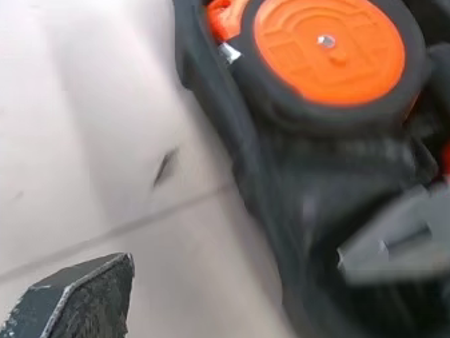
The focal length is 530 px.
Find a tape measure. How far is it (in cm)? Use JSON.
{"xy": [323, 50], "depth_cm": 14.3}
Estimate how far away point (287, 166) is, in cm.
13.9
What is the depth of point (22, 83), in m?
0.167
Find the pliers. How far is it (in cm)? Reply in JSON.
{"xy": [427, 233], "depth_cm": 12.6}
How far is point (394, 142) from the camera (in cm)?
14.1
